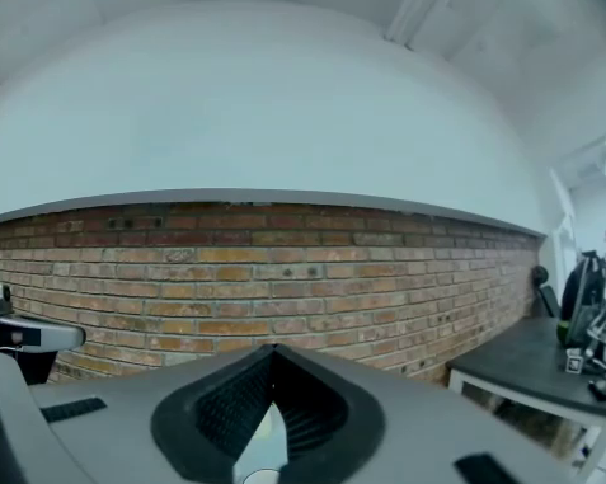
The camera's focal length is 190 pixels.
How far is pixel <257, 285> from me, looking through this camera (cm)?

58.3

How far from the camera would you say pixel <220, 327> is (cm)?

52.5

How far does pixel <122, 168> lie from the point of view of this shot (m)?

0.412

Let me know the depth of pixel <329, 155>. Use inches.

22.9

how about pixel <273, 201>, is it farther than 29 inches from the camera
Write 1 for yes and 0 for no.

0

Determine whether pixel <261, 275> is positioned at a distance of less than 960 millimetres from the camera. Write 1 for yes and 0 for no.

1

